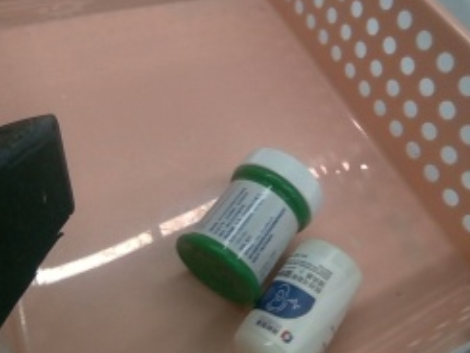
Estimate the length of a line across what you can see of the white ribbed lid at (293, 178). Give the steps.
Actual size ≈ 3.5 cm
Opposite edges: (255, 149), (320, 200)
Size in the image = √((320 − 255)² + (200 − 149)²) = 83 px
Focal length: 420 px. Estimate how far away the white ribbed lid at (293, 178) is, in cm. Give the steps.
Depth = focal length × actual size / size in the image = 420 × 3.5 / 83 = 17.7 cm
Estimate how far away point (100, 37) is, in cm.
25.2
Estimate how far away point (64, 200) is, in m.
0.080
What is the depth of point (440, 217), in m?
0.210
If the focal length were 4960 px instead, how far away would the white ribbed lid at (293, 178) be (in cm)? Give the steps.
Depth = focal length × actual size / size in the image = 4960 × 3.5 / 83 = 209.2 cm
